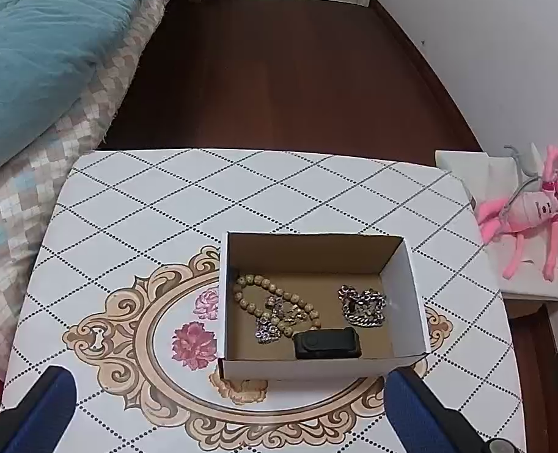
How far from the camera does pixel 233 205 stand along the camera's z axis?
440 millimetres

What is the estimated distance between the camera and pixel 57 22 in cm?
44.9

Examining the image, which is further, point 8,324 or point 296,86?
point 296,86

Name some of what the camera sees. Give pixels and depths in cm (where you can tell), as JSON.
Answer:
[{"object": "silver chain", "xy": [365, 306]}, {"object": "pink plush toy", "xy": [530, 211], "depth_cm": 76.8}, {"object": "open cardboard box", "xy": [407, 297], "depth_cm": 33.3}, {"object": "beige bead bracelet", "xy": [245, 293]}, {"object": "black band", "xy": [327, 342]}]

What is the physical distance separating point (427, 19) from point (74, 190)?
5.480 ft

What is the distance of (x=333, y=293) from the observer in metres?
0.39

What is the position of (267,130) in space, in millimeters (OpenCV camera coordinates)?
(-31, -315, 1208)

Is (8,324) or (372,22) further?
(372,22)

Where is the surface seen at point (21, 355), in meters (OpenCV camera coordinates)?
(-0.259, 0.128, 0.297)

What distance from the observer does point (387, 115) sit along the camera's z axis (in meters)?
1.35

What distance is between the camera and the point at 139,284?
36.6cm

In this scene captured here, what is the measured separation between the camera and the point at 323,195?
46.6cm

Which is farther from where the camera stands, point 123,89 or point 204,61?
point 204,61

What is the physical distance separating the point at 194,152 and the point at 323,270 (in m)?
0.23

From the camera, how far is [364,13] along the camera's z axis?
1989mm

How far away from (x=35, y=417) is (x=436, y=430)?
10.1cm

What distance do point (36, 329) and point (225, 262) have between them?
0.708 feet

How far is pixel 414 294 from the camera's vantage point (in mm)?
321
